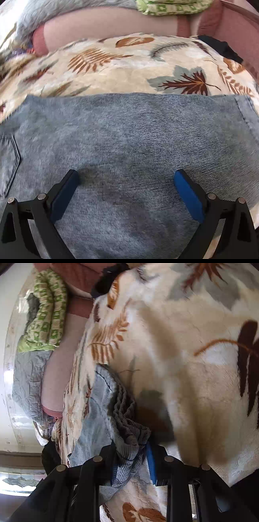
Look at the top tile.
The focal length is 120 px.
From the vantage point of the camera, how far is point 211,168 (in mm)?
98

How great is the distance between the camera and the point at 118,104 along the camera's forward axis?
157 millimetres

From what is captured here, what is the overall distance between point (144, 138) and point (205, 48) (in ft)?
1.685

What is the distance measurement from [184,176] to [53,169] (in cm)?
12.8

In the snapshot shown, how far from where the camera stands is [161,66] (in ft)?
0.748

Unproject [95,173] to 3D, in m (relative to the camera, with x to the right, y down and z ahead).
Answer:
(-0.032, 0.042, 0.106)

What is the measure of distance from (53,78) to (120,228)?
0.296 meters

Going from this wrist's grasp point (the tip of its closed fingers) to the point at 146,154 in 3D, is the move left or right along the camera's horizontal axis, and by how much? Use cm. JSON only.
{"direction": "right", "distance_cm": 2.1}

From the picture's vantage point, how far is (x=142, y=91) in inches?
7.17

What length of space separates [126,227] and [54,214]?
2.26 inches

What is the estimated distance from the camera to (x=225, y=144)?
0.113 m

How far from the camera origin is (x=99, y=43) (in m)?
0.325

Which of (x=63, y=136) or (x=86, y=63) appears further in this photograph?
(x=86, y=63)

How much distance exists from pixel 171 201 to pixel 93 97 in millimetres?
152

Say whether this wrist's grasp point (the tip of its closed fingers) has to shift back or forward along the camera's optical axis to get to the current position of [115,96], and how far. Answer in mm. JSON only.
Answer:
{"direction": "forward", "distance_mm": 30}

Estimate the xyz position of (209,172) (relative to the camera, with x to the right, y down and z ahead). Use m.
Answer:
(0.080, 0.041, 0.096)

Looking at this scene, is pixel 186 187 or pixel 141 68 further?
pixel 141 68

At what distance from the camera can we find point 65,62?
10.43 inches

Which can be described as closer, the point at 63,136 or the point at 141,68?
the point at 63,136

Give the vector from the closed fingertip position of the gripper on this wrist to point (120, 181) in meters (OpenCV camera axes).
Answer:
(-0.004, 0.004, -0.026)

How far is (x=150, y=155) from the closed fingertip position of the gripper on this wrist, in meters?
0.034

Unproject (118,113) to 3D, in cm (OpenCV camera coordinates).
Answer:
(-1.3, -1.9, 14.8)

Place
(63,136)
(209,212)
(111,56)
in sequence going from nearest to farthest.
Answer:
1. (209,212)
2. (63,136)
3. (111,56)

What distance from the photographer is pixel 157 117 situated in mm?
138

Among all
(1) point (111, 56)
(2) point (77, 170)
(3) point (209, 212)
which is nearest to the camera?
(3) point (209, 212)

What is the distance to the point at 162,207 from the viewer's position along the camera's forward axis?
85 millimetres

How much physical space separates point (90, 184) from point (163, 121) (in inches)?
3.96
